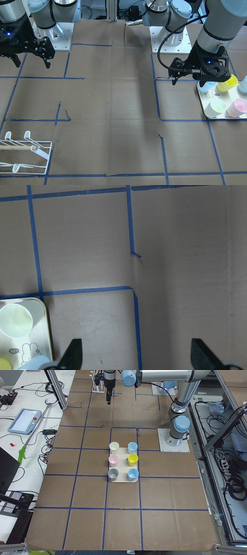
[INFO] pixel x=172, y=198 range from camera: 43.4cm.
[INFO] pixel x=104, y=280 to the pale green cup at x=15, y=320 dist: 23.5cm.
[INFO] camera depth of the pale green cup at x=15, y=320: 43.1cm.
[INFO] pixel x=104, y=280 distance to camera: 45.4cm.
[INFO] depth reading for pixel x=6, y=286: 45.6cm.
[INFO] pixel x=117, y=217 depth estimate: 43.8cm.
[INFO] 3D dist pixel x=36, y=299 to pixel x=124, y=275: 22.9cm.
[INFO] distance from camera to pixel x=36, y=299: 44.8cm.
